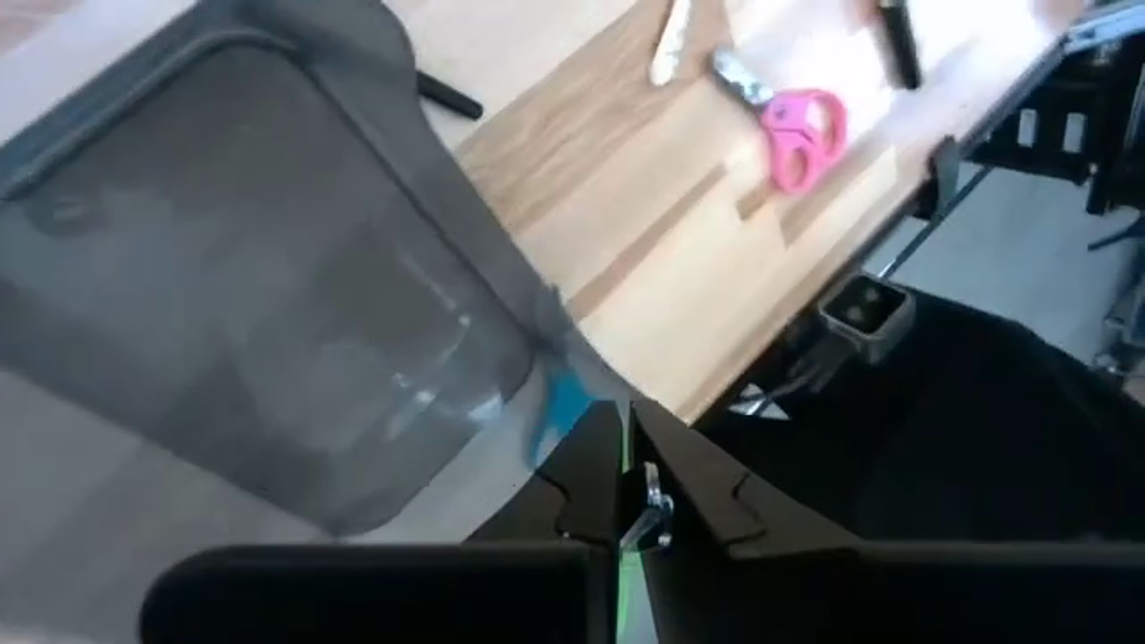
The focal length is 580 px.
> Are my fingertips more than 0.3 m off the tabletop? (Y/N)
N
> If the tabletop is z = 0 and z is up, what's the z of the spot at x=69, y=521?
0.000 m
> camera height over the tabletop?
0.205 m
